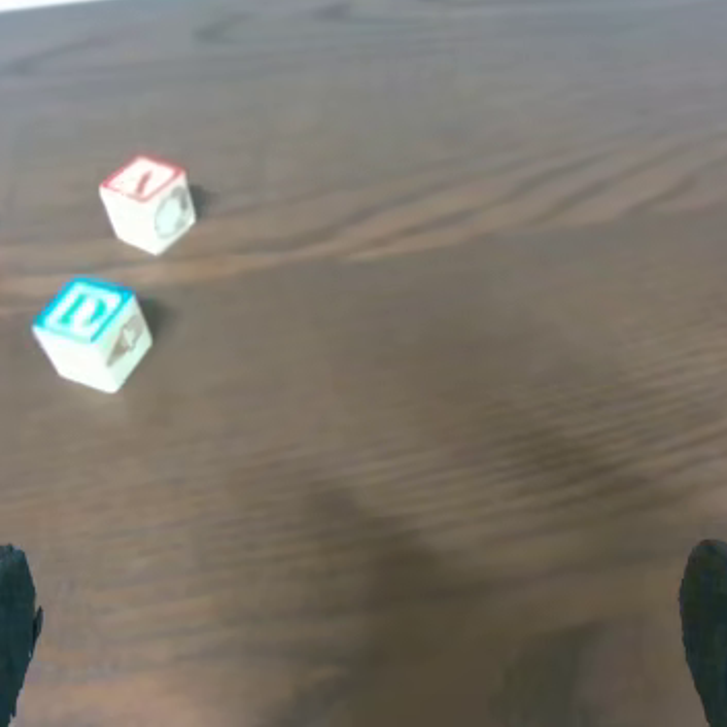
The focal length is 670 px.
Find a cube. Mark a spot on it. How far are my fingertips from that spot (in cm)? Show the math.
Where the fingertips would meet: pixel (346, 598), depth ≈ 9.5 cm
Cube: pixel (91, 328), depth ≈ 25.5 cm
Forward = object depth − fingertip depth = 25.5 − 9.5 = 16.0 cm
Right of the fingertips ≈ -9.8 cm
Down from the fingertips ≈ -4.4 cm
Distance = √(forward² + right² + down²) = √(16.0² + (-9.8)² + (-4.4)²) = 19.3 cm
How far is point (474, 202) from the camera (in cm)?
34.1
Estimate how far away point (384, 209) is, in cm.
34.1
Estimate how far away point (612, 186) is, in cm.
34.7
